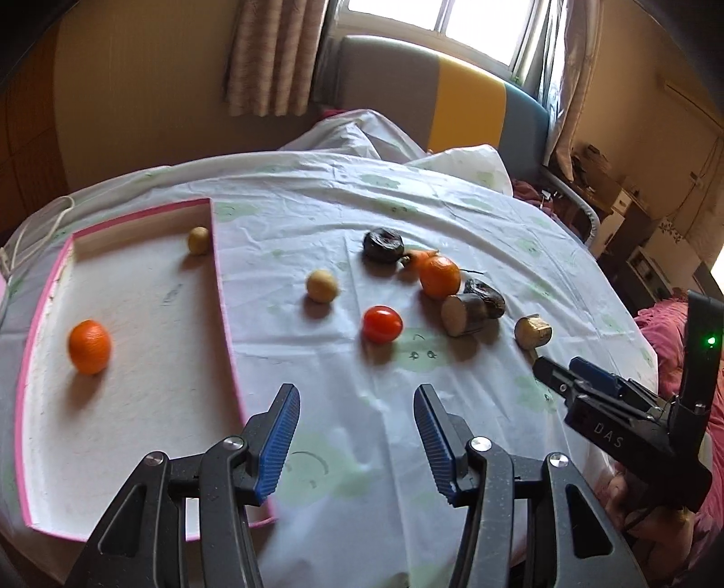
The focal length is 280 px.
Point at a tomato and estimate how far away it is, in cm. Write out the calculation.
Pixel: (380, 321)
Edge pixels: (362, 324), (402, 324)
Size in pixels = 402 − 362 = 40 px
Real size ≈ 3.1 cm
Depth = focal length × real size / size in pixels = 280 × 3.1 / 40 = 21.7 cm
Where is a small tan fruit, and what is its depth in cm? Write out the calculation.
Pixel: (322, 288)
Edge pixels: (322, 269), (322, 303)
Size in pixels = 303 − 269 = 34 px
Real size ≈ 2.7 cm
Depth = focal length × real size / size in pixels = 280 × 2.7 / 34 = 22.2 cm
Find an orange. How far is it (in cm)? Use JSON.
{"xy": [438, 272], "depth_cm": 24.1}
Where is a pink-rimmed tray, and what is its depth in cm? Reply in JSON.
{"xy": [167, 391], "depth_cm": 15.1}
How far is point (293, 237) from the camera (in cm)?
28.1
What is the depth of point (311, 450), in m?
0.153
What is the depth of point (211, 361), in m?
0.173
